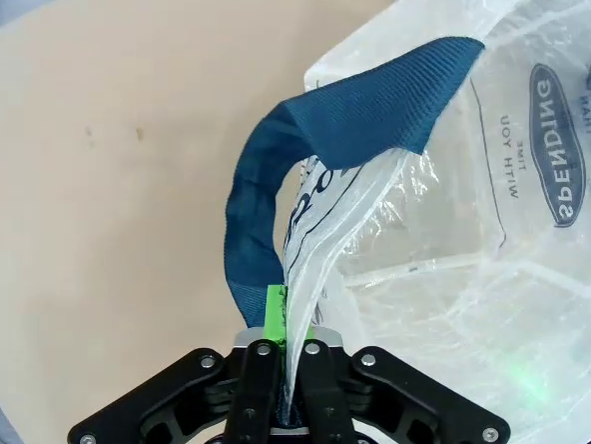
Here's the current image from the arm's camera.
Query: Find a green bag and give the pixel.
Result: I can't tell, because I don't see any green bag.
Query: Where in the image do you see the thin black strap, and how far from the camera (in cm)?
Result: I can't answer that: there isn't a thin black strap in the photo.
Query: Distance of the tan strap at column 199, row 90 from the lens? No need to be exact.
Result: I don't see a tan strap.
